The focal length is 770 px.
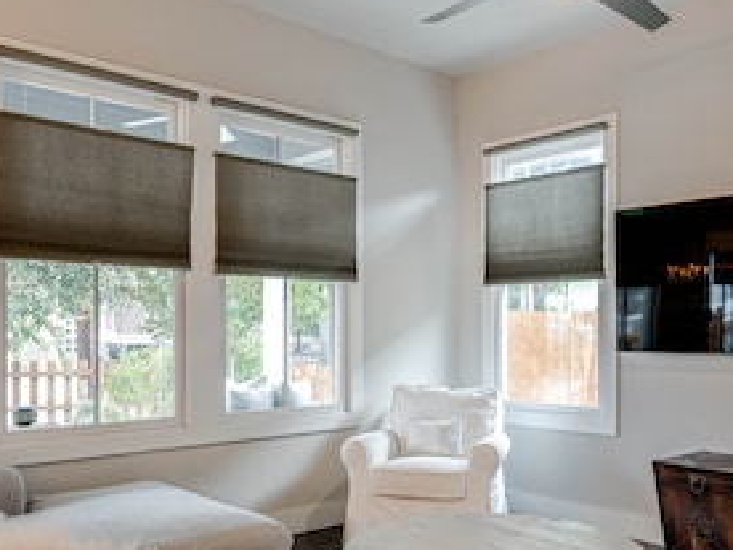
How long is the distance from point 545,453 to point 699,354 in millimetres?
1239

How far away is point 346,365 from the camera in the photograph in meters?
4.85

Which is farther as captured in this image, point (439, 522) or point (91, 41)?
point (91, 41)

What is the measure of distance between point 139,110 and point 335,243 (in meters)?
1.30

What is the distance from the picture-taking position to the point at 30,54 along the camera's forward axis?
3.83 meters

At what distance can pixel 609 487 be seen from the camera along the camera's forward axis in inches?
172

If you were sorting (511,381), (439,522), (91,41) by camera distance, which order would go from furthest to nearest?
(511,381)
(91,41)
(439,522)

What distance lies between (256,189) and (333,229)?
1.77 ft

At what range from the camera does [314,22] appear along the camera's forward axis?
471cm

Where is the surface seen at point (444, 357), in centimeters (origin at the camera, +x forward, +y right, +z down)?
(535, 57, 59)

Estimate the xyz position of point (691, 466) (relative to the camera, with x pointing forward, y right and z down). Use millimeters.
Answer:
(3448, 1547, 907)

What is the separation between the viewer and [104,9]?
4075 millimetres

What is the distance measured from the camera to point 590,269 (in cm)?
454

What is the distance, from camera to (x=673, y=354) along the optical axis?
409cm

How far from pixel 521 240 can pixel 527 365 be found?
0.82m

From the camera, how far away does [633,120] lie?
4422mm

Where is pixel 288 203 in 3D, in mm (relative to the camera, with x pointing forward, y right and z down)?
(4620, -428, -399)

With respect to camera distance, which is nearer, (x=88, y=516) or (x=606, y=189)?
(x=88, y=516)

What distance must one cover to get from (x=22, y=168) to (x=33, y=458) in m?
1.33

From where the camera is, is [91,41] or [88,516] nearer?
[88,516]

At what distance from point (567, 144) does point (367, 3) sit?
58.2 inches

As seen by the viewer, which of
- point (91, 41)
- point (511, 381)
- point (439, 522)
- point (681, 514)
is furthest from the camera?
point (511, 381)

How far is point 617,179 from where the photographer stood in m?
4.46
